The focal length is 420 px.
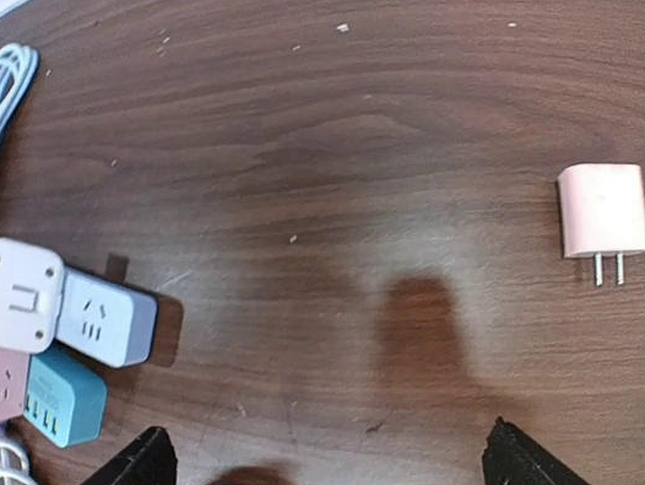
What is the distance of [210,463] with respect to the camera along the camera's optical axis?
219 mm

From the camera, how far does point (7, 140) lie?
0.313m

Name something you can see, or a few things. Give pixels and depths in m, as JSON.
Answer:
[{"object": "loose pink plug", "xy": [603, 213], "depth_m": 0.164}, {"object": "counter", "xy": [354, 87], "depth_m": 0.231}]

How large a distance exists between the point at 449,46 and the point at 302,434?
23.7 cm

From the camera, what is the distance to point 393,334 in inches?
8.13

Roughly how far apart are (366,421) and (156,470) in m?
0.142

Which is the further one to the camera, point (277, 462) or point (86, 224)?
point (86, 224)

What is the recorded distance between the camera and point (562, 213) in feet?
0.635

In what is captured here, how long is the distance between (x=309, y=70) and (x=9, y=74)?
1.072 feet

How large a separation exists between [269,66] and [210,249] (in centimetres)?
12.0

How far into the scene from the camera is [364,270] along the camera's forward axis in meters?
0.215

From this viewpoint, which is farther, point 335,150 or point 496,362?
point 335,150

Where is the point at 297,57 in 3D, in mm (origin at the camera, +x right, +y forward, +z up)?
(-16, 244, 116)

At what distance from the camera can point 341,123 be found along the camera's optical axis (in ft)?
0.754

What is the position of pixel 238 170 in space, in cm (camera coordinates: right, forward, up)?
(-5.0, 24.1, 4.3)

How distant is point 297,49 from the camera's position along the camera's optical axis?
24.5 centimetres

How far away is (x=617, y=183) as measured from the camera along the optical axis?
163mm

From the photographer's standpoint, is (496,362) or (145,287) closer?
(496,362)
